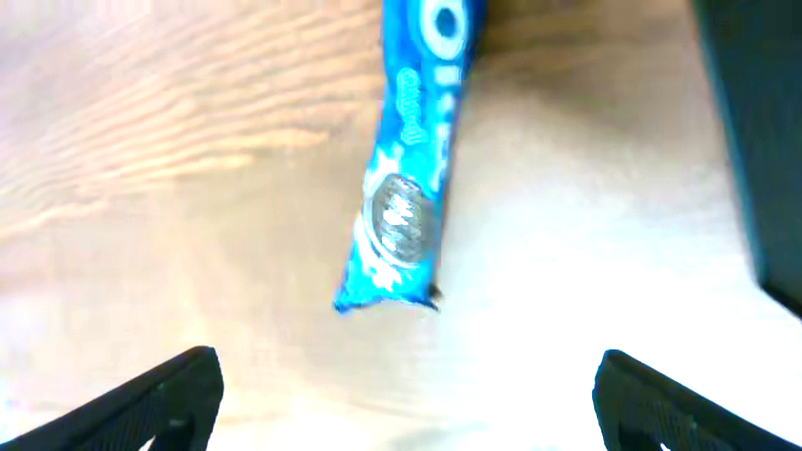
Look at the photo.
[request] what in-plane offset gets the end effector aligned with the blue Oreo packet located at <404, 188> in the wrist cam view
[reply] 1 millimeter right, then 7 millimeters up.
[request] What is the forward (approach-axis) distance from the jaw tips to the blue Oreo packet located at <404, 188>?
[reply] Roughly 99 millimeters.
